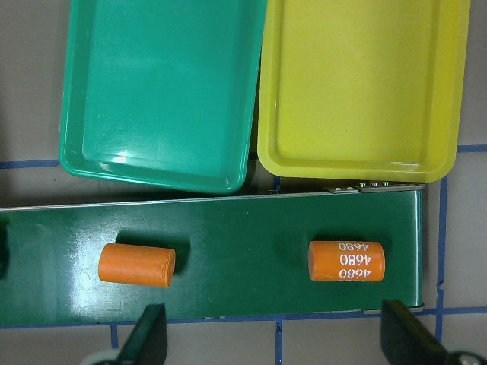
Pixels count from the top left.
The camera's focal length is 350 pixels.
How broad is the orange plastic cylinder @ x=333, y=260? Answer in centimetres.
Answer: about 4.6 centimetres
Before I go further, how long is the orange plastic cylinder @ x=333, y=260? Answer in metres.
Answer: about 0.087 metres
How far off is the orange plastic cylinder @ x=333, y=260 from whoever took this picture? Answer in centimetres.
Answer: about 41.0 centimetres
